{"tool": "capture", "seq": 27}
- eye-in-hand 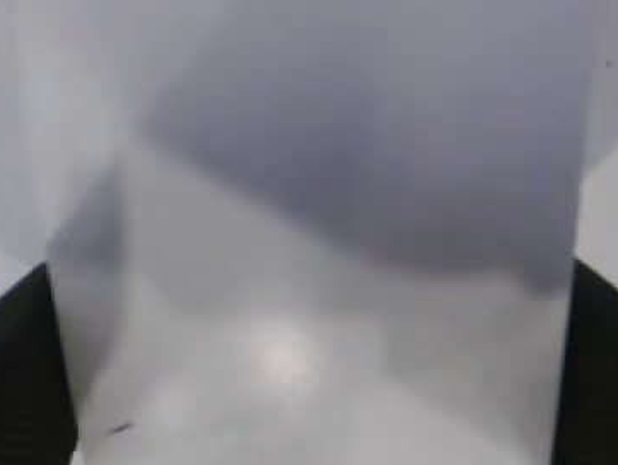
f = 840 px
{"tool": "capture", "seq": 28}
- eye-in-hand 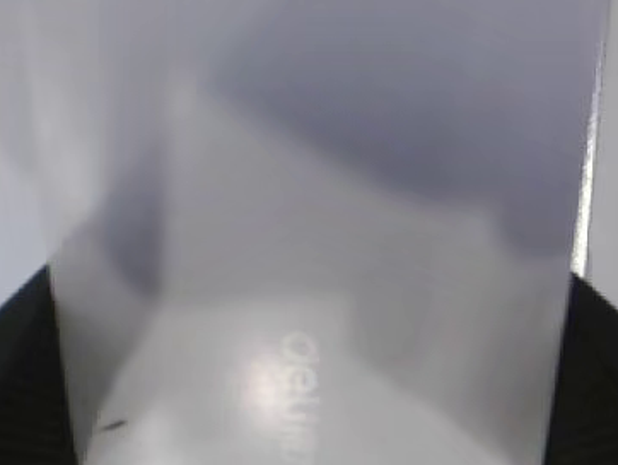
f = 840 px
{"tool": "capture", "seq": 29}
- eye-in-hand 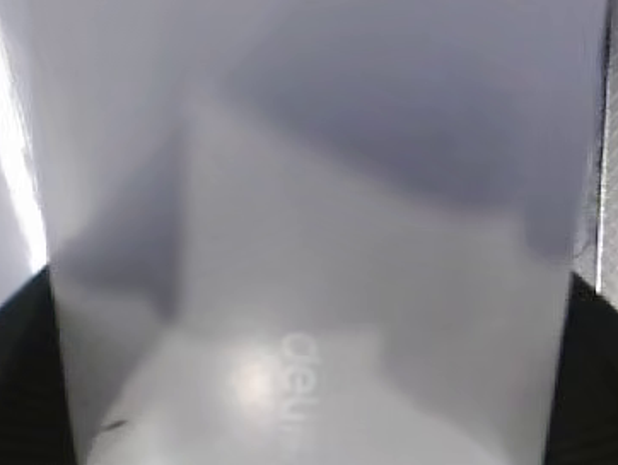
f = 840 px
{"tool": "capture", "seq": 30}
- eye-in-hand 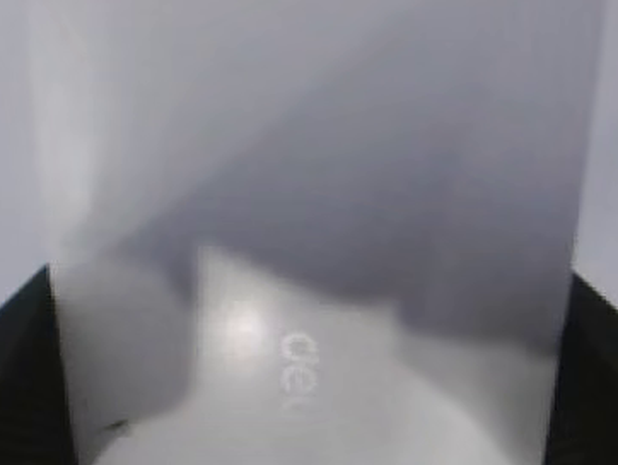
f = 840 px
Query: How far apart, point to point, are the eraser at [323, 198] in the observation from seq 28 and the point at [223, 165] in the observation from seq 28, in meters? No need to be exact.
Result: 0.01 m
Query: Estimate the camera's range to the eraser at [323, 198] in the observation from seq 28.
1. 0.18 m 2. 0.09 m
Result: 2.
